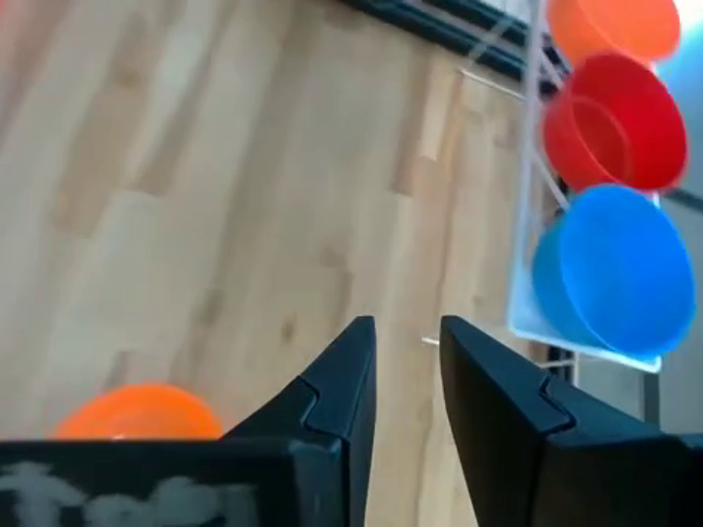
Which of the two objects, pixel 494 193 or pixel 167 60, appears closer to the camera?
pixel 167 60

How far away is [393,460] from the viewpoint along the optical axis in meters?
0.425

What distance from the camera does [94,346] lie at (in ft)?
1.229

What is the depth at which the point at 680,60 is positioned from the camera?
2.198 m

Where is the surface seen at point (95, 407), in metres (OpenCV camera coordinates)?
(-0.174, 0.098, 0.331)

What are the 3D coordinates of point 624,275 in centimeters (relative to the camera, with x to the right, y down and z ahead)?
(21.0, 1.0, 35.6)

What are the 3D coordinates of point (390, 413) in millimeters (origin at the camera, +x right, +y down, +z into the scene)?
(36, 137, 435)

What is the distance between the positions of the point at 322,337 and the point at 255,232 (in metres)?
0.113

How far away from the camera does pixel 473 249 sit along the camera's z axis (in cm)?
50.7

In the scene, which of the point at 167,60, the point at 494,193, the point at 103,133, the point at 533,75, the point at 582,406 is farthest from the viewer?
the point at 494,193

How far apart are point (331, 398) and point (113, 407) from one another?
0.331 meters

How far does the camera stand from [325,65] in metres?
0.505

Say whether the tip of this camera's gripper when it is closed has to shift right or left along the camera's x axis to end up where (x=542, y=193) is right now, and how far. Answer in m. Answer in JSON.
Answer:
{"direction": "right", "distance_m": 0.135}

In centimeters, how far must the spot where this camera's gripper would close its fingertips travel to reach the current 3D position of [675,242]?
31.5

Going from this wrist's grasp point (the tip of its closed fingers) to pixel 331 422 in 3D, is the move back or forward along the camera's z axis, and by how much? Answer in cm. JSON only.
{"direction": "back", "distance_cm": 4.7}

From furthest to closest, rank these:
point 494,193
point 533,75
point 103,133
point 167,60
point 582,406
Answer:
1. point 494,193
2. point 167,60
3. point 103,133
4. point 533,75
5. point 582,406

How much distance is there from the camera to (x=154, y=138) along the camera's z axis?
42.9 cm

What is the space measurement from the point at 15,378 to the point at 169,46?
0.314 m

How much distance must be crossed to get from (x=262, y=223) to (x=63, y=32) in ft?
0.786

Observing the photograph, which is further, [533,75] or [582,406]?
[533,75]

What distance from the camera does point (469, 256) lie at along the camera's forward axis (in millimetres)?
502

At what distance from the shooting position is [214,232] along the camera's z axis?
0.425 m

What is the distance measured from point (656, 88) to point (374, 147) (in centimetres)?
25.8

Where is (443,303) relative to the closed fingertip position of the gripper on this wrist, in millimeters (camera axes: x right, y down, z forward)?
(77, 23, 371)

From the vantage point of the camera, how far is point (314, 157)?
0.474m

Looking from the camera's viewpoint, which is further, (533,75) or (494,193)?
(494,193)
